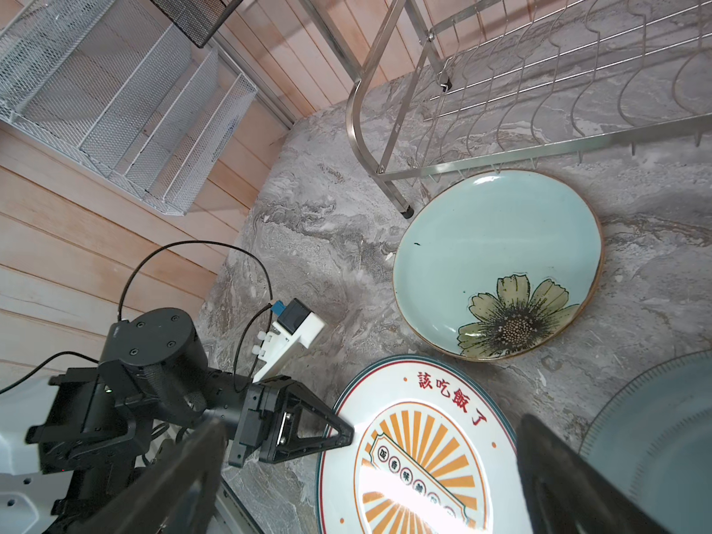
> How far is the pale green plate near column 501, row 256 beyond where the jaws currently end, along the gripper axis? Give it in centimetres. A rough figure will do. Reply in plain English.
22 centimetres more.
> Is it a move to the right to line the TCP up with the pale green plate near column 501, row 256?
Yes.
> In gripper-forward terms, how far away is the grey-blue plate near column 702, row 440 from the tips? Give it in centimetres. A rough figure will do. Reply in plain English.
It's 6 centimetres.
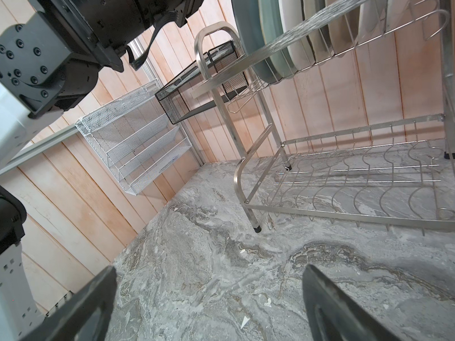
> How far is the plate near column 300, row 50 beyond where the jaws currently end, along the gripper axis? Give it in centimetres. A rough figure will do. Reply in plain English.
22 centimetres more.
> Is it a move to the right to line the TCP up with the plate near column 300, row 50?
Yes.
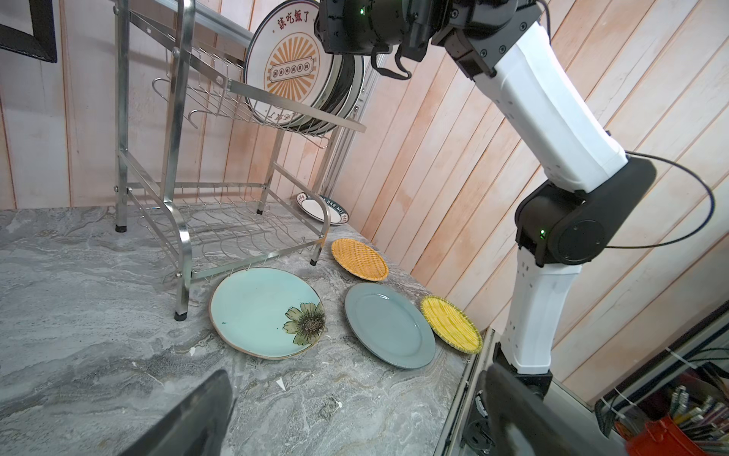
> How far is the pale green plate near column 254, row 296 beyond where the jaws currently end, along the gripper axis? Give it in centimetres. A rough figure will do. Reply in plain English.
30 centimetres more.
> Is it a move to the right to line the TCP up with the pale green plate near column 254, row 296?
No.
